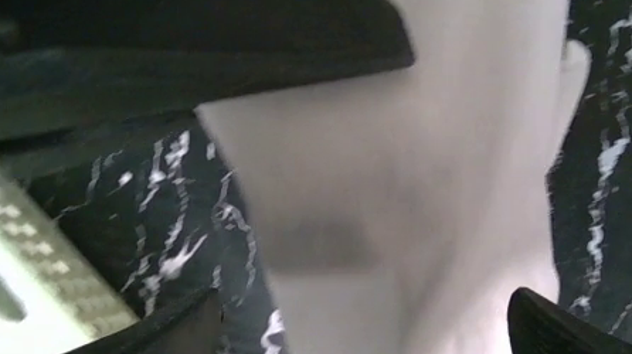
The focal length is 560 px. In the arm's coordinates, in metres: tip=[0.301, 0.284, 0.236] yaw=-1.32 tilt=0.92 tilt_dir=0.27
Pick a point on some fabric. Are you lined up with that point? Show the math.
Fabric: pixel (407, 332)
Going straight down, the gripper lands at: (377, 275)
Gap right in the picture ≈ 0.011 m
Gap up in the picture ≈ -0.007 m
Picture right, in the arm's axes = (cos(yaw), sin(yaw)) = (cos(-1.32), sin(-1.32)) = (0.248, -0.969)
Picture up, in the arm's axes = (-sin(yaw), cos(yaw)) = (0.969, 0.248)
Move = gap right × picture right + gap up × picture up = 0.011 × (0.248, -0.969) + (-0.007) × (0.969, 0.248) = (-0.004, -0.012) m
Goal = tip + move = (0.301, 0.284) + (-0.004, -0.012) = (0.297, 0.272) m
Distance to move = √((-0.004)² + (-0.012)²) = 0.013 m
Lined up (within 0.02 m)? 0.013 < 0.02, so yes
